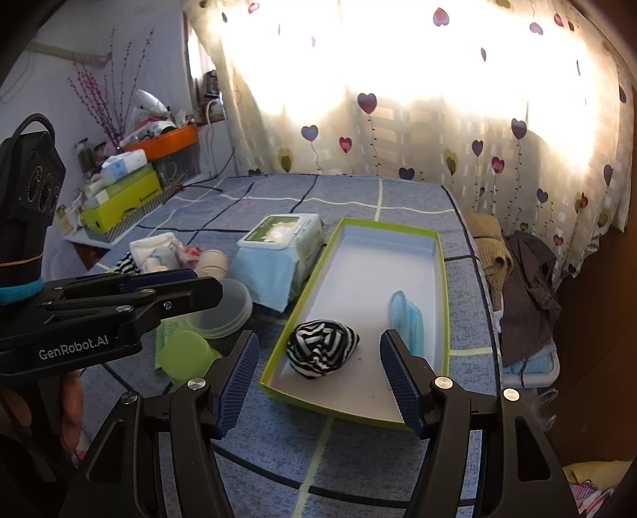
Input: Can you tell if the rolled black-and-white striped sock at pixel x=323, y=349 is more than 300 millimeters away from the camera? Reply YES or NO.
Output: NO.
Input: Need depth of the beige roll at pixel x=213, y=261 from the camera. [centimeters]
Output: 30.5 centimeters.
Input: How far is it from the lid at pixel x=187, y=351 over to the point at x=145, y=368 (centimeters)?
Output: 11.3 centimeters.
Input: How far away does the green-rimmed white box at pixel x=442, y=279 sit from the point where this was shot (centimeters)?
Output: 26.7 centimeters.
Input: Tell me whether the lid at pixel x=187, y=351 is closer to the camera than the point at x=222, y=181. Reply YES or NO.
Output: YES.
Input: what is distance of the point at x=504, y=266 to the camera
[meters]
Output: 0.411 meters.
